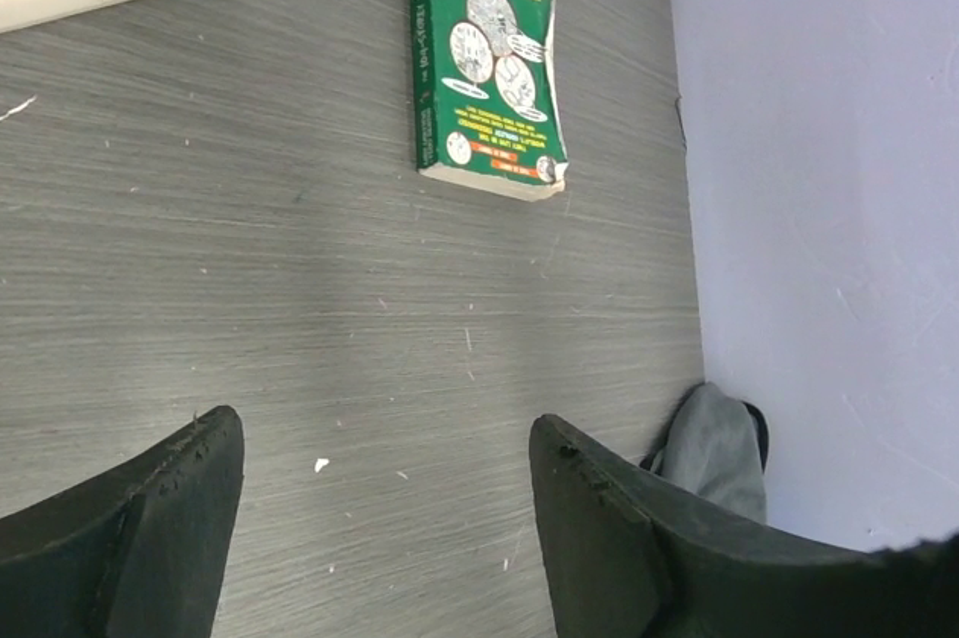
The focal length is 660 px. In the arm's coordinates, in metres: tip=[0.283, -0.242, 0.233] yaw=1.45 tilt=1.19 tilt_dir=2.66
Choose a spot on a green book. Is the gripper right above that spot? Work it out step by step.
Green book: pixel (491, 143)
Going straight down, the gripper lands at: (87, 445)
Gap right in the picture: about 0.250 m
Gap up in the picture: about 0.223 m
Picture right, in the arm's axes = (cos(yaw), sin(yaw)) = (cos(1.45), sin(1.45)) = (0.121, 0.993)
Picture up, in the arm's axes = (-sin(yaw), cos(yaw)) = (-0.993, 0.121)
Move = gap right * picture right + gap up * picture up = 0.250 * (0.121, 0.993) + 0.223 * (-0.993, 0.121) = (-0.191, 0.275) m
Goal = tip + move = (0.283, -0.242) + (-0.191, 0.275) = (0.092, 0.033) m
Distance to move = sqrt((-0.191)^2 + 0.275^2) = 0.335 m
Lined up (within 0.02 m)? 0.335 >= 0.02, so no
